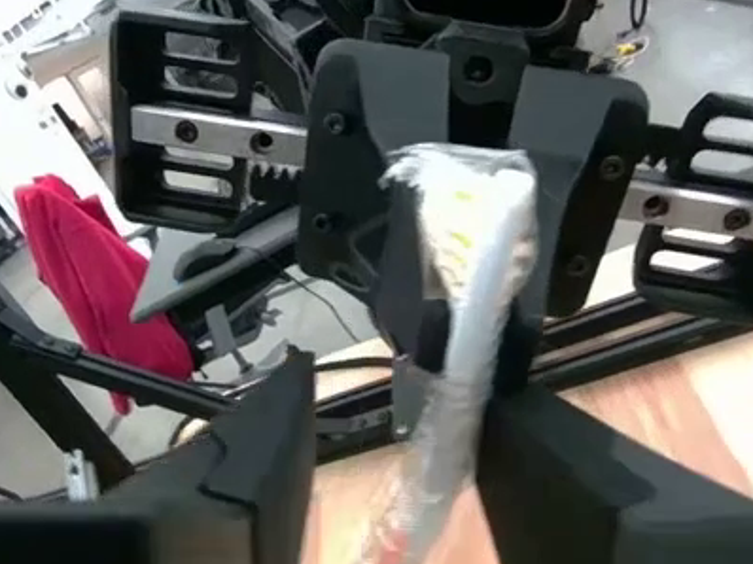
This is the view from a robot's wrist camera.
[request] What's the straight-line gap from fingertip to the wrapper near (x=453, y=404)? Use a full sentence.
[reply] The distance from the fingertips to the wrapper near (x=453, y=404) is 0.019 m.
